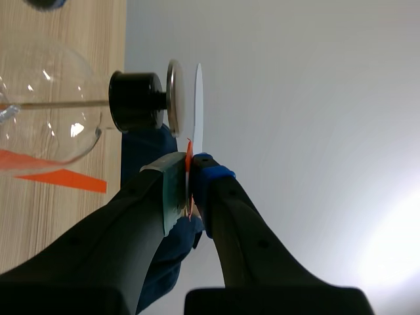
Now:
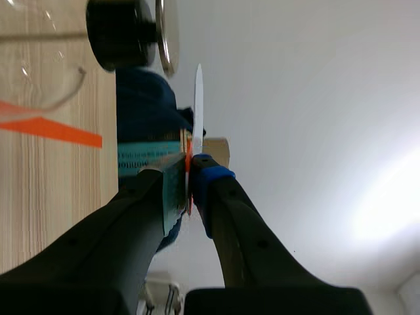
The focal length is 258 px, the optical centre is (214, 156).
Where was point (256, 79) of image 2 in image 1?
[254, 126]
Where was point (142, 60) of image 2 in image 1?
[152, 122]
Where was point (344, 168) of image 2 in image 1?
[345, 211]
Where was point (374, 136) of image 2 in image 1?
[371, 179]
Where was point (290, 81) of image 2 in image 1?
[286, 127]
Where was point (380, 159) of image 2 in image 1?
[379, 201]
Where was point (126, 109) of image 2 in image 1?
[130, 156]
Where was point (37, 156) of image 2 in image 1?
[47, 203]
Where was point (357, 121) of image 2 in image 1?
[353, 164]
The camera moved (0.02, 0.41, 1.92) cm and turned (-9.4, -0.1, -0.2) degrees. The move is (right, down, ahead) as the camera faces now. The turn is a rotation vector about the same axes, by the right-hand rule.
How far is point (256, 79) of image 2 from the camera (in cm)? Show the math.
Match in image 1: (254, 126)
Lens distortion: small
Without the rotation = (254, 126) rotated by (9.4, 0.1, 0.2) degrees = (256, 82)
Parallax in y = 82 - 79 = 3 px, too small to triangulate
Depth by eye: about 85.5 cm
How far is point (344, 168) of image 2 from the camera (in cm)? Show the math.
Match in image 1: (345, 211)
Lens distortion: small
Without the rotation = (345, 211) rotated by (9.4, 0.1, 0.2) degrees = (343, 168)
Parallax in x = 343 - 344 = -1 px, too small to triangulate
Depth by eye: about 115.1 cm
